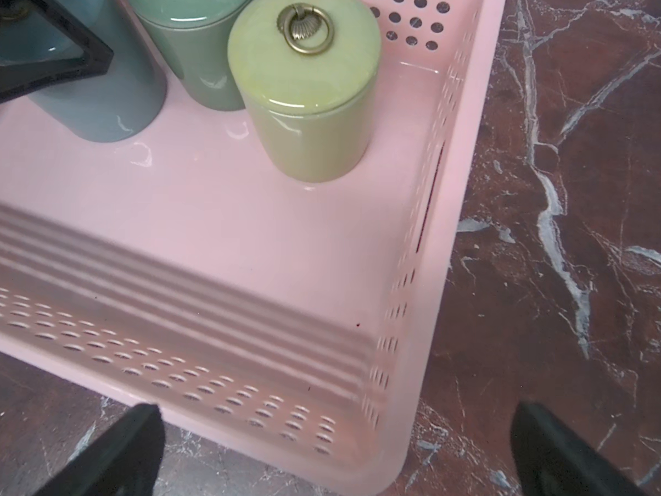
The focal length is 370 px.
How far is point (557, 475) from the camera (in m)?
0.078
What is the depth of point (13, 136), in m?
0.275
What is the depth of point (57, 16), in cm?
18.5
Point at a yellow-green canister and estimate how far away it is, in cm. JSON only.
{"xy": [307, 85], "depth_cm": 17.7}
